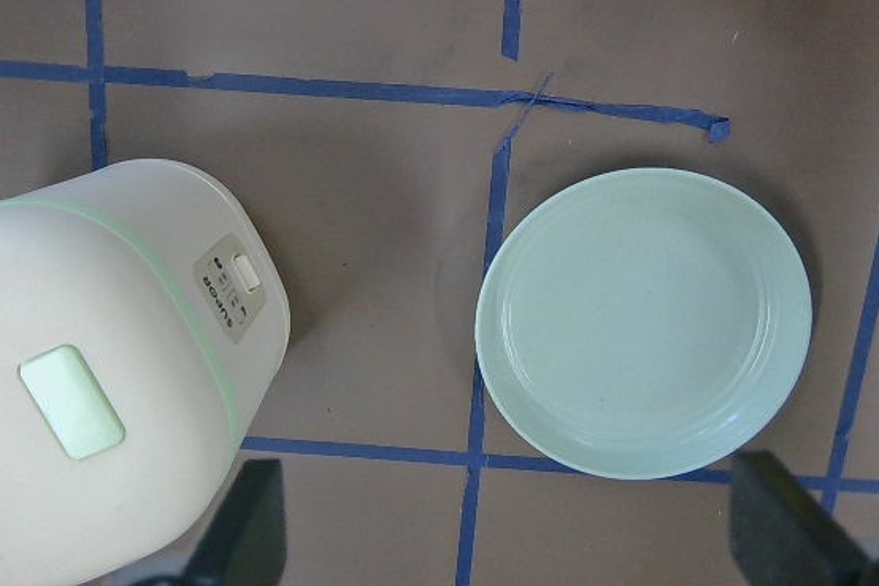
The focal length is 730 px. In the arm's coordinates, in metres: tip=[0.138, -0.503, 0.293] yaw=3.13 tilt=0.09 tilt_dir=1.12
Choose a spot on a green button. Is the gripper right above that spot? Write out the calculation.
Green button: pixel (57, 378)
Going straight down, the gripper lands at: (486, 216)
Offset right in the picture ≈ -0.167 m
Offset up in the picture ≈ -0.026 m
Picture right, in the arm's axes = (cos(yaw), sin(yaw)) = (cos(3.13), sin(3.13)) = (-1.000, 0.012)
Picture up, in the arm's axes = (-sin(yaw), cos(yaw)) = (-0.012, -1.000)
Move = offset right × picture right + offset up × picture up = -0.167 × (-1.000, 0.012) + (-0.026) × (-0.012, -1.000) = (0.167, 0.024) m
New position = tip + move = (0.138, -0.503) + (0.167, 0.024) = (0.305, -0.479) m
Distance to move = √(0.167² + 0.024²) = 0.169 m
Lined up (within 0.02 m)? 0.169 ≥ 0.02, so no
